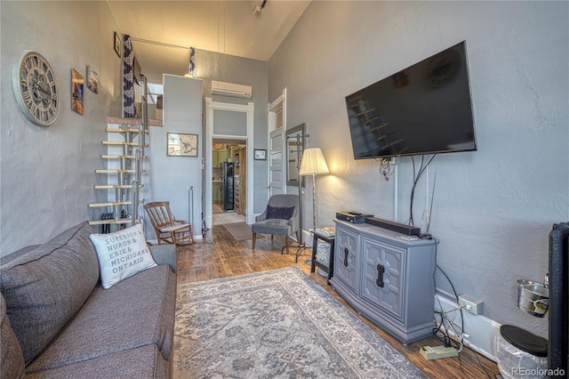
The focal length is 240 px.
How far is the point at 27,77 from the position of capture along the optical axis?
181 cm

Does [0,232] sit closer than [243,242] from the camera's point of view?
Yes

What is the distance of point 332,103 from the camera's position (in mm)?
3232

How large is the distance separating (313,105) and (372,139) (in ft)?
5.56

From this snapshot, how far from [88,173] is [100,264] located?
6.70 feet

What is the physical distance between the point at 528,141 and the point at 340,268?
1.71m

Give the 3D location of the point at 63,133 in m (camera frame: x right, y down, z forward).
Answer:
(-2.21, -0.57, 2.43)

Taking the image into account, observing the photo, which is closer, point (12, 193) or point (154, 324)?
point (154, 324)

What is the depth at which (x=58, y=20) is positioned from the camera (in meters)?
2.32

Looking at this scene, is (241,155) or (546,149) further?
(241,155)

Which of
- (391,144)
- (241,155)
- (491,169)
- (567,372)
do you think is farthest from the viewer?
(241,155)

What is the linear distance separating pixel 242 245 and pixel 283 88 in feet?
10.3

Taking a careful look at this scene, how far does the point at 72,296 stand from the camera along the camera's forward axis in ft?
3.90

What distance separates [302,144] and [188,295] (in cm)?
275

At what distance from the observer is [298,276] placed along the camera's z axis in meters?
2.82

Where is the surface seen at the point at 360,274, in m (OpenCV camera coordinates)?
(0.66, 0.73, 2.10)

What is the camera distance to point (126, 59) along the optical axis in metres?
4.55

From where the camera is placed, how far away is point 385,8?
2367 mm

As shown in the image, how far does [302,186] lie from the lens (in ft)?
13.4

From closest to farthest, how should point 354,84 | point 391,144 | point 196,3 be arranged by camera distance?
1. point 391,144
2. point 354,84
3. point 196,3

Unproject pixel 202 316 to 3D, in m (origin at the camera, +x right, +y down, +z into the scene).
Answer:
(-0.68, 1.05, 2.02)

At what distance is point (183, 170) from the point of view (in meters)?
4.43

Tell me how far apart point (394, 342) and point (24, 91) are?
3217mm
